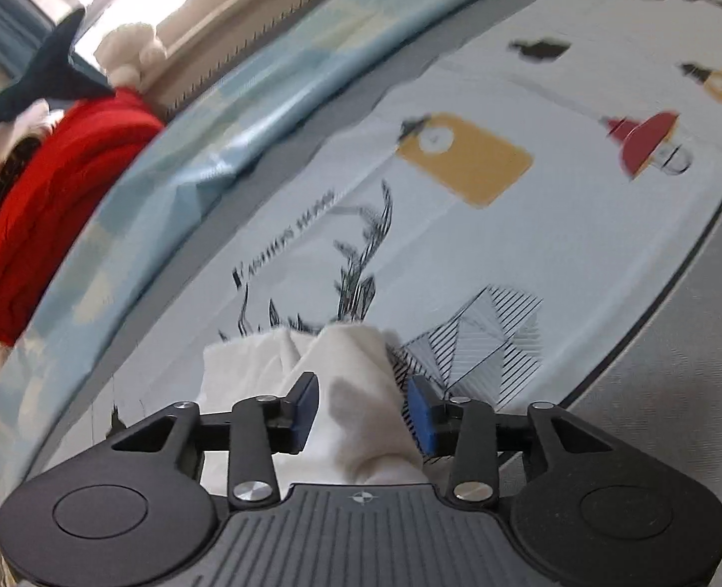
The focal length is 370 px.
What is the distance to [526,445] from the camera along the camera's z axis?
0.082 m

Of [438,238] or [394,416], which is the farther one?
[438,238]

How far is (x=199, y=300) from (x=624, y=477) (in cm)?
36.1

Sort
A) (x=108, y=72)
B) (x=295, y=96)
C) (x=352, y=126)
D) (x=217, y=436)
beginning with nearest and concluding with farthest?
(x=217, y=436), (x=352, y=126), (x=295, y=96), (x=108, y=72)

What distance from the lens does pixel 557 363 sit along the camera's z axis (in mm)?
161

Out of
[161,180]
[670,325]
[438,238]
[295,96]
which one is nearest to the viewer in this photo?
[670,325]

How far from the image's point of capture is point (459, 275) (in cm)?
21.2

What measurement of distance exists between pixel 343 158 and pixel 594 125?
0.219 meters

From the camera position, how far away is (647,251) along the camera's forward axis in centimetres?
15.7

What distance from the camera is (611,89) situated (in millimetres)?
213

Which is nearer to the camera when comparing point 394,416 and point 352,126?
point 394,416

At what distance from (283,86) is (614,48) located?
0.432 meters

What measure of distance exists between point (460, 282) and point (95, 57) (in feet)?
4.008

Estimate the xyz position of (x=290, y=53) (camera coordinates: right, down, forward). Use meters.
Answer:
(-0.114, -0.389, 0.512)

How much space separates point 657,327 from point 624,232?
5.8cm

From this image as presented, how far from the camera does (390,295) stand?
231 millimetres

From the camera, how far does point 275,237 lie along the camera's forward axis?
0.325 m

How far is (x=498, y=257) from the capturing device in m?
0.204

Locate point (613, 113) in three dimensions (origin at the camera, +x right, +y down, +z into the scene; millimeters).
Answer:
(183, -131, 204)

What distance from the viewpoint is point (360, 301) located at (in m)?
0.241

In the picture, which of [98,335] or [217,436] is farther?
[98,335]

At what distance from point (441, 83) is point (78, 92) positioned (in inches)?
29.63

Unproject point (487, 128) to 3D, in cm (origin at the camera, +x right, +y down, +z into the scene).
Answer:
(9.7, -12.7, 25.7)
